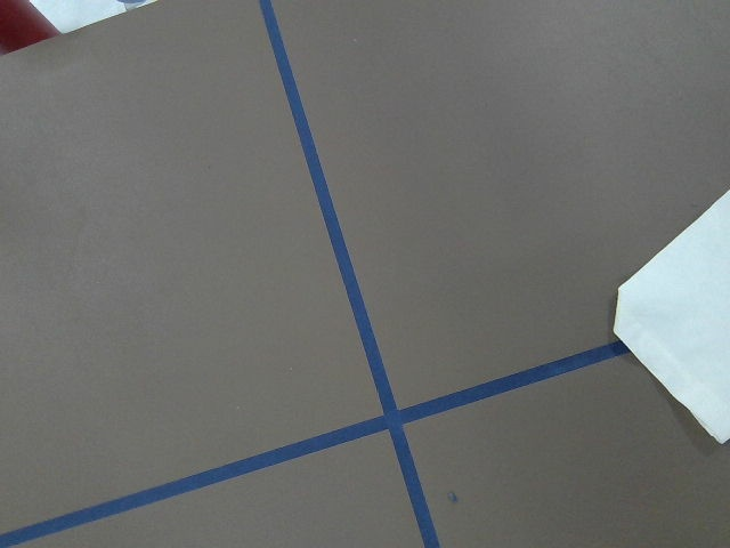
Operator: how far is the spot at pixel (74, 400) from the spot at pixel (13, 448) in real life
In centimetres, please. A rough figure will do.
Robot: They're about 6 cm apart.
Operator: Would you say the spot at pixel (171, 114) sits under 90 cm away from the camera? Return a boolean.
Robot: True
Operator: Distance between the spot at pixel (485, 114) and the spot at pixel (419, 429) please
In centimetres, please. A rough figure will do.
Robot: ~24 cm
Operator: how far away is the spot at pixel (485, 114) from the camera in this shot
In centimetres, please. A rough figure will do.
Robot: Maybe 41 cm.
Operator: Is the spot at pixel (362, 27) less than 20 cm out from the lens? Return a boolean.
Robot: False
